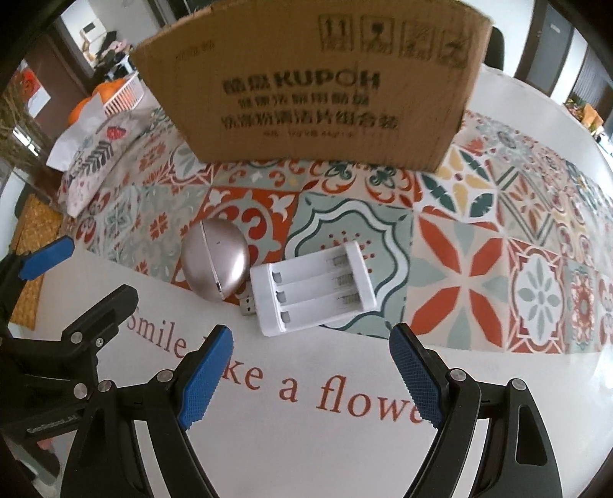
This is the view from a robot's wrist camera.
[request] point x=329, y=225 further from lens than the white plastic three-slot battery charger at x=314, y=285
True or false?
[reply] True.
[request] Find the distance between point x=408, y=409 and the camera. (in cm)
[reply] Point x=408, y=409 sits about 12.5 centimetres away.
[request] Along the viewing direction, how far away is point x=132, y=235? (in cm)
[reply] Maybe 20.3 centimetres.
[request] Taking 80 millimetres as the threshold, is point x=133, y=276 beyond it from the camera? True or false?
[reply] True.
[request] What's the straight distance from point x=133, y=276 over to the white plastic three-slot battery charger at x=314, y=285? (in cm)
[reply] About 18.1 centimetres apart.
